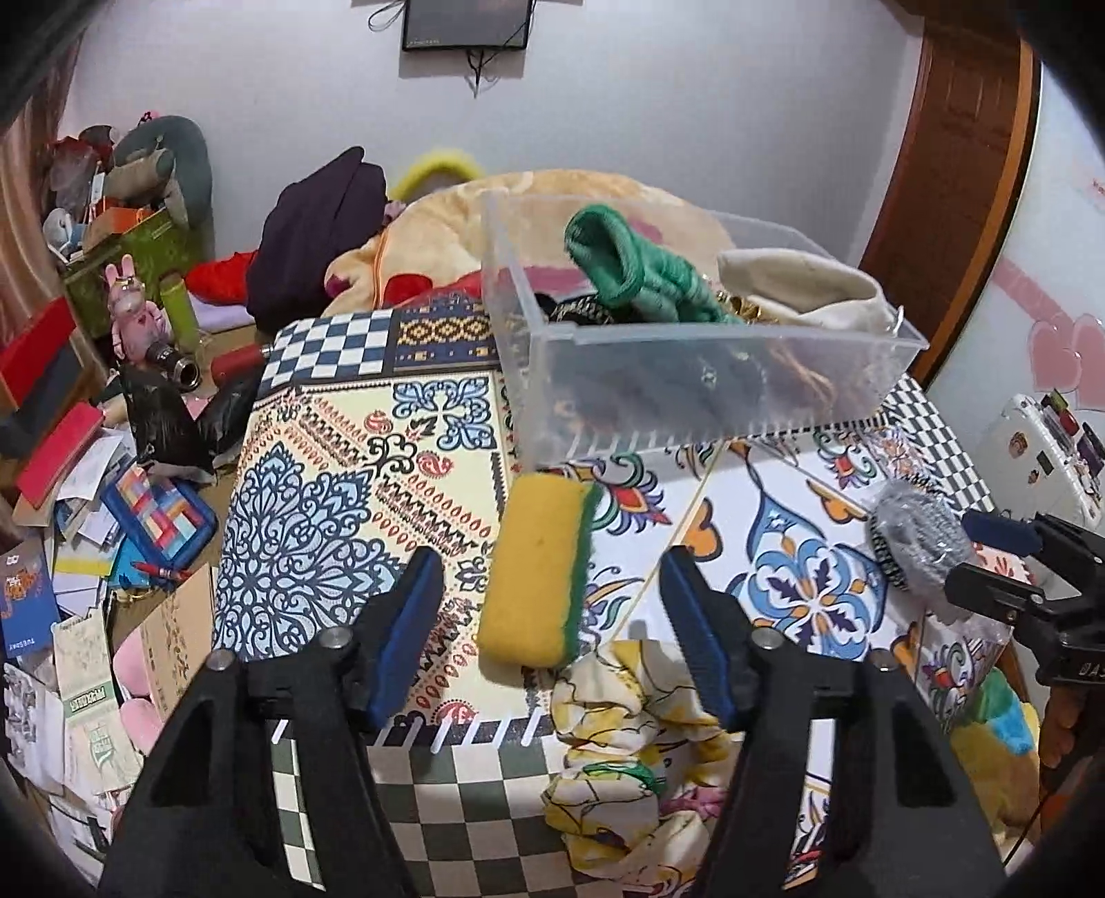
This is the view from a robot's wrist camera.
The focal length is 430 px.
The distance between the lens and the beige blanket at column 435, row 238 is 63.2cm.
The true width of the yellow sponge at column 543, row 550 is 2.9cm.
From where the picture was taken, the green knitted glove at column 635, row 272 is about 15.0cm away.
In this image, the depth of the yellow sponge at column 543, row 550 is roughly 12.6cm.
